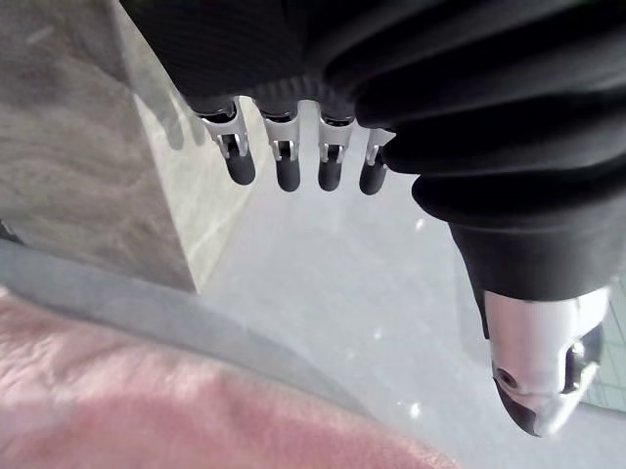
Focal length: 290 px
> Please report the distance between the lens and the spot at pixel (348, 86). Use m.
0.06 meters
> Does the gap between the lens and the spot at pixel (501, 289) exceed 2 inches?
yep
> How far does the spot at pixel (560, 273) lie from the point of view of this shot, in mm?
60 millimeters
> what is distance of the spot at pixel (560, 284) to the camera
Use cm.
6 centimeters
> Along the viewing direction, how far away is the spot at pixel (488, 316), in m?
0.08 meters
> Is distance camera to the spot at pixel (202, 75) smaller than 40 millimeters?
nope
